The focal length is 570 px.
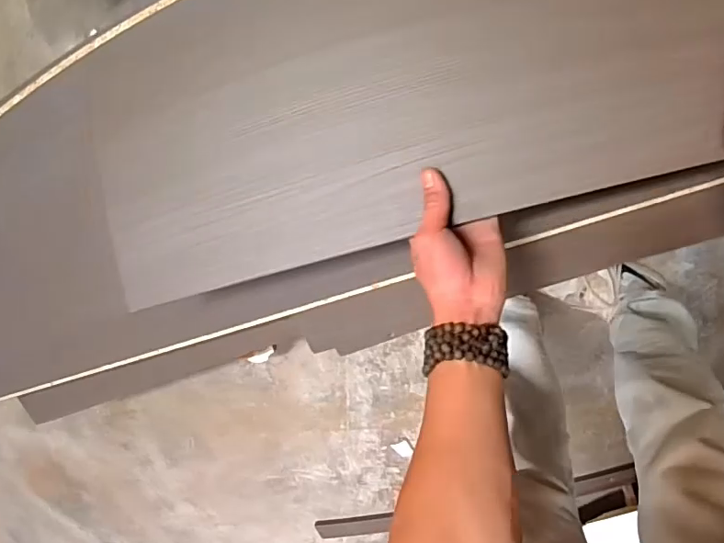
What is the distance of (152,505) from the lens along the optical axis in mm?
1333

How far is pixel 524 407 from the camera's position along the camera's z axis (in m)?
0.698

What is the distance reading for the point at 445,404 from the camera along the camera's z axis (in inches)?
16.51

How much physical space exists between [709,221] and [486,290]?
35.4cm

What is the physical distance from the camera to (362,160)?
1.694ft

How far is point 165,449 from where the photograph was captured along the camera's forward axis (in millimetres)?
1208

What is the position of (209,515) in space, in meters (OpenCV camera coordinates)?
(-0.432, 0.616, 1.339)

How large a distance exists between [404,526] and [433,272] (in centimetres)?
20.5

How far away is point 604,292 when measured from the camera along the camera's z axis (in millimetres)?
836

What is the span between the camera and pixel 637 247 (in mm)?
630

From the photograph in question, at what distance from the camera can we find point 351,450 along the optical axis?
1144mm

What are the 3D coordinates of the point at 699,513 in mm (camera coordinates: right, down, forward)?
(293, 234, 420)

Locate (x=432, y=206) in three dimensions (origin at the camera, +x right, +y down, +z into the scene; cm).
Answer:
(6.2, -5.7, 49.1)

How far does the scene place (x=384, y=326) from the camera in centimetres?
73.7
